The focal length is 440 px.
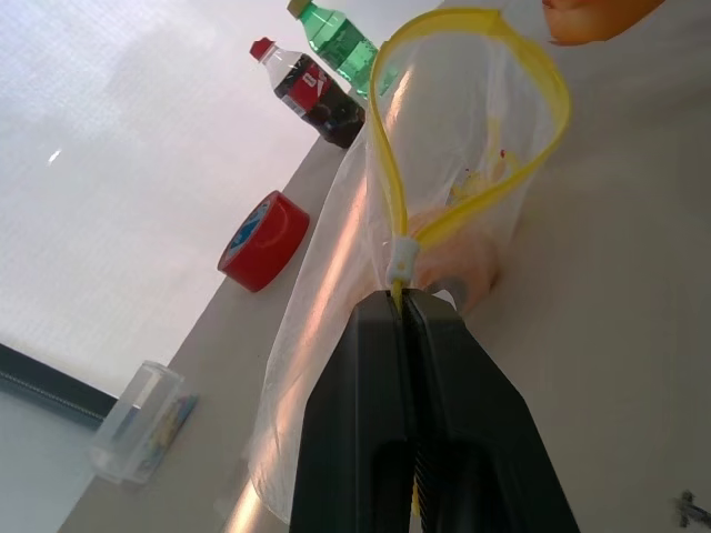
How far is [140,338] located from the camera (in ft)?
2.701

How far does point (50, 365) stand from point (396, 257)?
34.65 inches

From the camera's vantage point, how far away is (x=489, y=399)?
65mm

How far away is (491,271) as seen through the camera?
0.211m

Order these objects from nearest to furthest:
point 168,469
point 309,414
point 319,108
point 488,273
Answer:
point 309,414 < point 488,273 < point 168,469 < point 319,108

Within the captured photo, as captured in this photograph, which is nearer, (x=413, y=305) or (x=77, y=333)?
(x=413, y=305)

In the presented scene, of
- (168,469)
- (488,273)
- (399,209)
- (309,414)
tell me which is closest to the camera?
(309,414)

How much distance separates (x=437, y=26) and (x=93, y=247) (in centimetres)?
81.8

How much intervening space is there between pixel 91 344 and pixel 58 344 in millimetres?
54

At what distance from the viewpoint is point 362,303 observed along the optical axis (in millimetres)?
89

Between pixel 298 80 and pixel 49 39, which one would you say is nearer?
pixel 298 80

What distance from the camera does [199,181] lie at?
2.789ft

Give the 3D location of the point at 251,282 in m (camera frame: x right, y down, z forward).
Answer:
(-0.121, 0.013, 0.515)

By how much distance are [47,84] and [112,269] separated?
13.09 inches

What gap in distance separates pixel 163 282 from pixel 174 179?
0.199m

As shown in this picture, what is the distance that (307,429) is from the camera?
0.214 ft

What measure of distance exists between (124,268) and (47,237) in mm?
135

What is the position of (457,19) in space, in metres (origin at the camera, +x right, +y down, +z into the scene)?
(0.035, -0.085, 0.146)

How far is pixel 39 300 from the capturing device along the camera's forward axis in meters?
0.765

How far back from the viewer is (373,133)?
125mm

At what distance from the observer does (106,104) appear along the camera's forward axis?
0.774 metres

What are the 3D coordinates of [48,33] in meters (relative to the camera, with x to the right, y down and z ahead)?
(-0.516, -0.403, 0.726)

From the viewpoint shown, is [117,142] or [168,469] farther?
[117,142]
